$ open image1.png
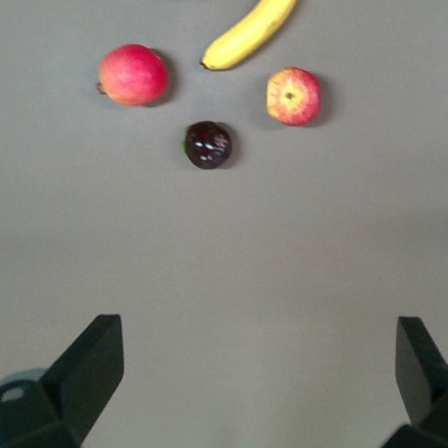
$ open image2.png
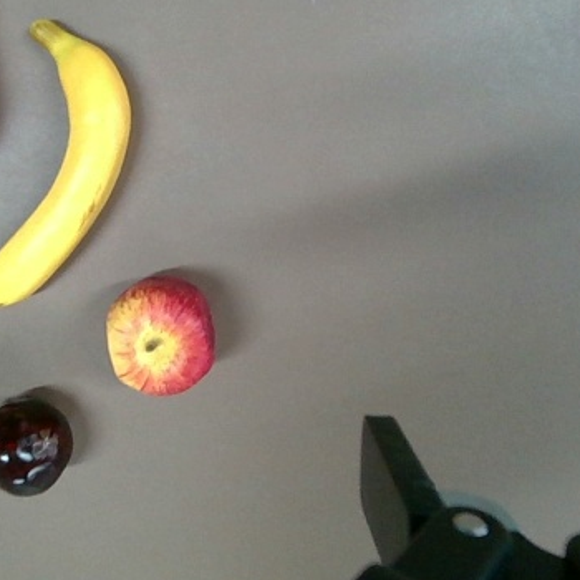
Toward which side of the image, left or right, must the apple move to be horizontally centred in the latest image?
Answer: right
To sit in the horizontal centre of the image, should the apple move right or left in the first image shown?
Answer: left
